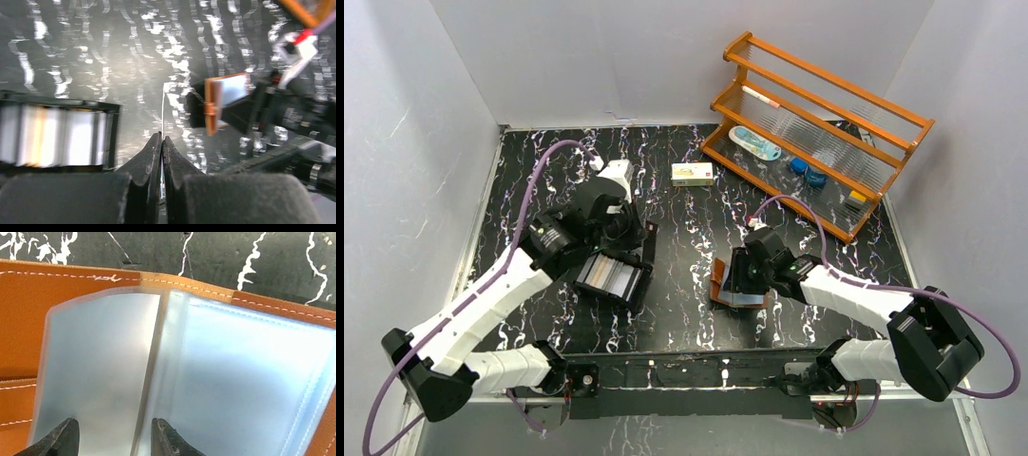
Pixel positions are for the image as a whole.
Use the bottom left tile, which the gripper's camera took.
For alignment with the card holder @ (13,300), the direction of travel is left.
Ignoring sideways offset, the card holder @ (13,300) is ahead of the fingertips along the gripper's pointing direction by 0.4 in.
